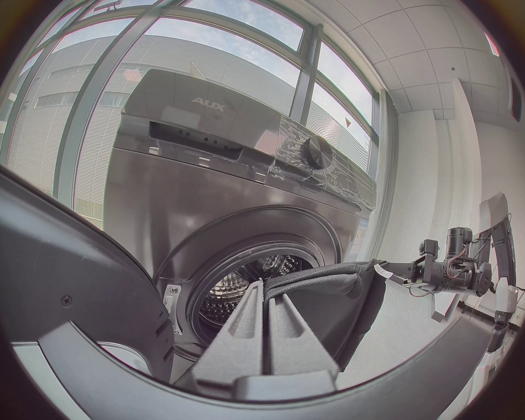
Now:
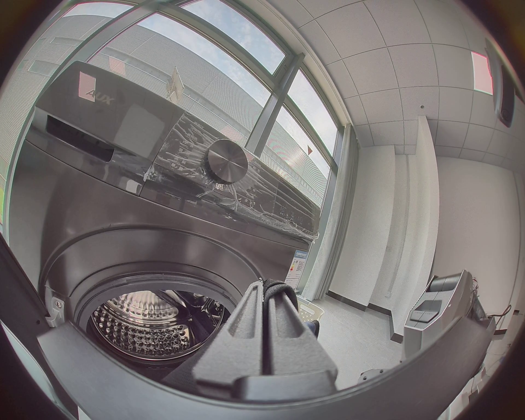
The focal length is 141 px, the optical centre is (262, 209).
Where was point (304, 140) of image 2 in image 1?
[341, 113]
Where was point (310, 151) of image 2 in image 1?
[348, 123]
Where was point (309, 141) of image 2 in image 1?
[346, 113]
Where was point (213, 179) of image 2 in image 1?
[312, 167]
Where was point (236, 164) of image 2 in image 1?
[325, 153]
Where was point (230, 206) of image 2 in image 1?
[322, 186]
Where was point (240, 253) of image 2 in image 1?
[326, 222]
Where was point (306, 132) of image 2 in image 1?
[341, 104]
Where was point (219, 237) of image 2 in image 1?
[315, 210]
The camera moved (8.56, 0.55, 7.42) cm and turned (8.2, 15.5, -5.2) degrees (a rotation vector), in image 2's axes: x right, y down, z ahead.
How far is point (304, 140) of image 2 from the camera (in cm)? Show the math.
In image 1: (341, 113)
Lens distortion: too large to triangulate
Estimated depth ≈ 153.9 cm
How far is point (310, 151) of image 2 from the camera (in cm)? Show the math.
In image 1: (348, 123)
Lens distortion: too large to triangulate
Estimated depth ≈ 163.6 cm
